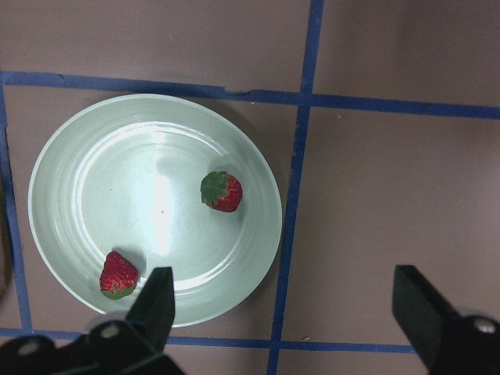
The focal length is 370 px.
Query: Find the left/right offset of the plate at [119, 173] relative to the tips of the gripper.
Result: Left 12.6 cm.
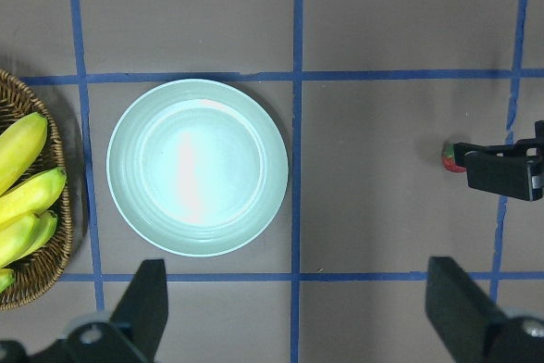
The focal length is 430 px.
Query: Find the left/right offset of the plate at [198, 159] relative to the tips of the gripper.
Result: Left 9.4 cm.
